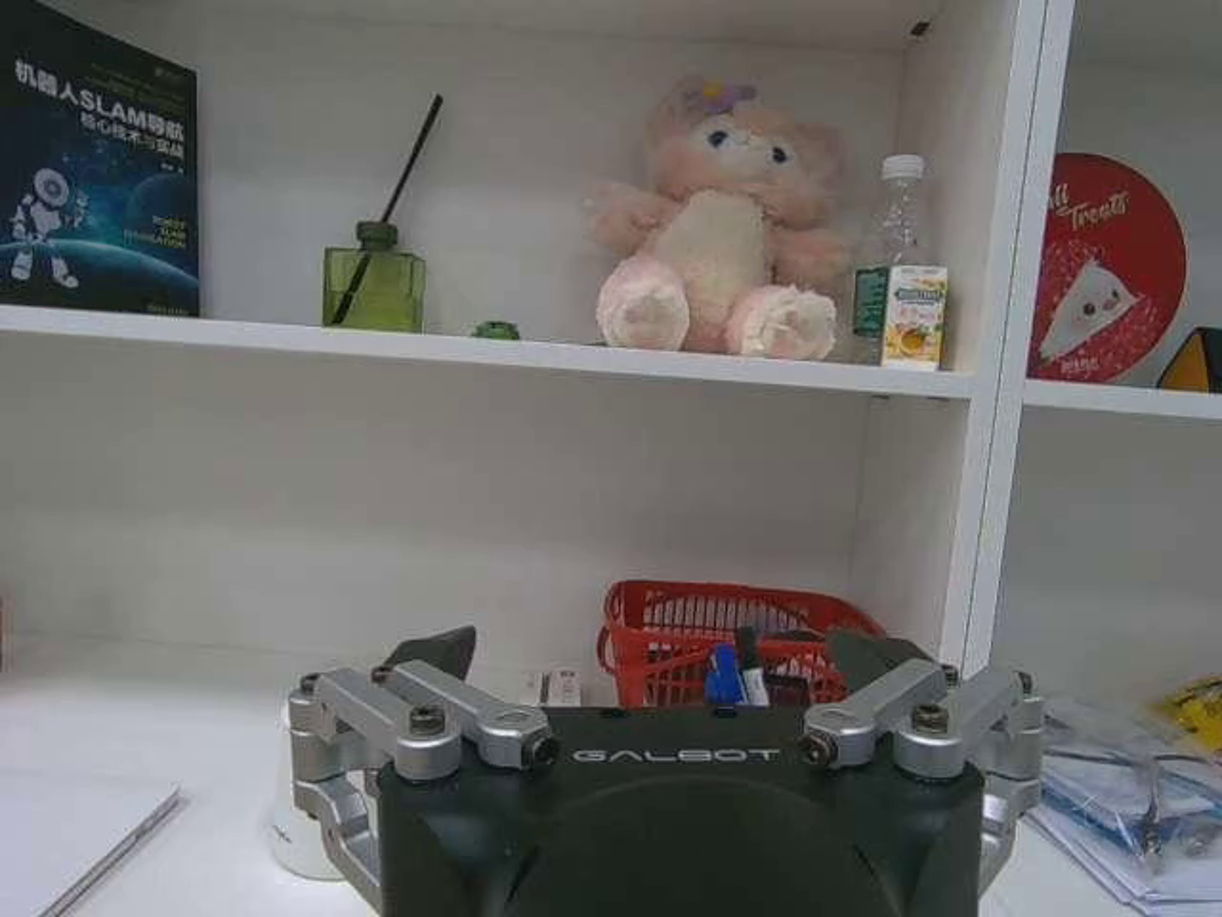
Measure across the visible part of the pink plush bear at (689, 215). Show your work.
True size ~ 20.6 cm
Edge pixels: (592, 208), (815, 224)
Size in pixels = sqrt((815 - 592)**2 + (224 - 208)**2) = 224 px
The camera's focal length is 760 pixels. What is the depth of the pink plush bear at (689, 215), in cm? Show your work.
Depth = focal length * true size / size in pixels = 760 * 20.6 / 224 = 69.9 cm
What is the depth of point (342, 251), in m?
0.73
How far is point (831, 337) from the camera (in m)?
0.57
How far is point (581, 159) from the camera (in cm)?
75.6
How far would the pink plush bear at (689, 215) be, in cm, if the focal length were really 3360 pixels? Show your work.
Depth = focal length * true size / size in pixels = 3360 * 20.6 / 224 = 309.0 cm
